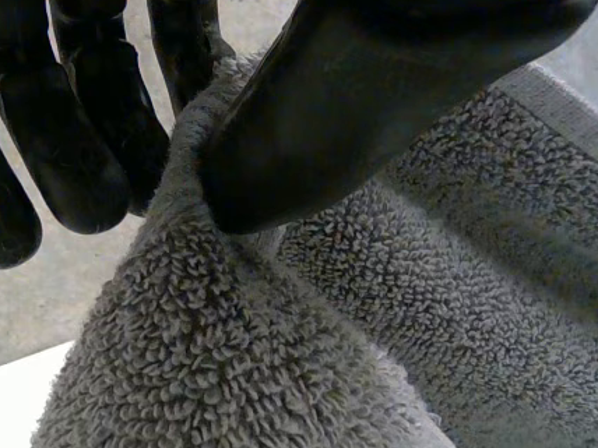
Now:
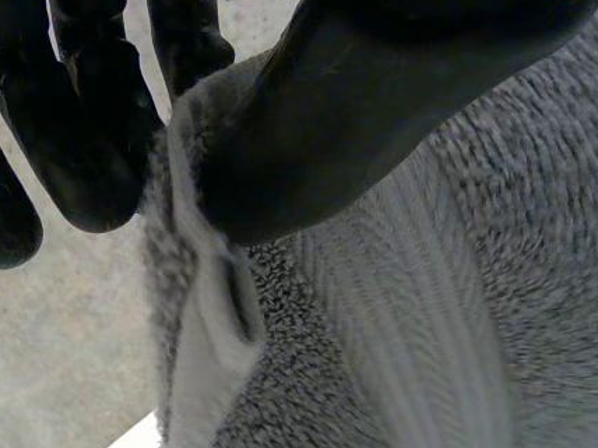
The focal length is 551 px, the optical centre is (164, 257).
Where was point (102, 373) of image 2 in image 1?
out of view
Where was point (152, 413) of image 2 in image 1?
out of view
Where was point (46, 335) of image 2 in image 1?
out of view
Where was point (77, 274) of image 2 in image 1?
out of view
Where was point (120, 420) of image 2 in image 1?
out of view
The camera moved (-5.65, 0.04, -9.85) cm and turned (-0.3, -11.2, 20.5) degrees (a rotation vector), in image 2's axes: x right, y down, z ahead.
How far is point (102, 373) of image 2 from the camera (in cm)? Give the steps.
In image 1: out of view, so can't triangulate
Estimated depth ≈ 70.1 cm
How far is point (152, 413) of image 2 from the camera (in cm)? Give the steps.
In image 1: out of view, so can't triangulate
Estimated depth ≈ 70.1 cm
